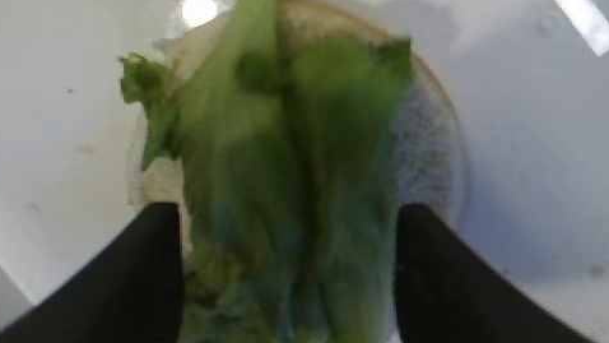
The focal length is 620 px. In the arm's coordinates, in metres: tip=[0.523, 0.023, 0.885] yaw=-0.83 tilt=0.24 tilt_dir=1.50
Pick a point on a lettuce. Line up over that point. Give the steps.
Lettuce: pixel (287, 177)
Spot straight below the gripper: (296, 230)
Gap right in the image ≈ -0.003 m
Gap up in the image ≈ 0.010 m
Image right, in the arm's axes = (cos(yaw), sin(yaw)) = (cos(-0.83), sin(-0.83)) = (0.675, -0.738)
Image up, in the arm's axes = (-sin(yaw), cos(yaw)) = (0.738, 0.675)
Move = gap right * image right + gap up * image up = -0.003 * (0.675, -0.738) + 0.010 * (0.738, 0.675) = (0.005, 0.009) m
New position = tip + move = (0.523, 0.023) + (0.005, 0.009) = (0.528, 0.032) m
Length of the move = sqrt(0.005^2 + 0.009^2) = 0.010 m
Lined up to begin with (within 0.02 m)? 0.010 < 0.02, so yes
